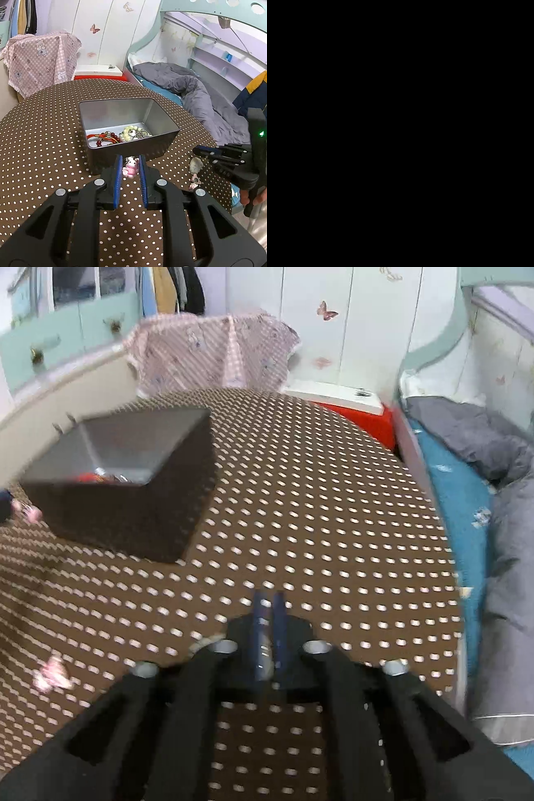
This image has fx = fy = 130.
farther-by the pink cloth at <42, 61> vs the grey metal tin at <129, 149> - 0.456 m.
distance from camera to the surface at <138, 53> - 1.502 m.
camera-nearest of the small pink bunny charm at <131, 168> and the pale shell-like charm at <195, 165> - The small pink bunny charm.
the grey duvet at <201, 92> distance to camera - 0.885 m.
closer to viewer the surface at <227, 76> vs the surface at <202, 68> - The surface at <227, 76>.
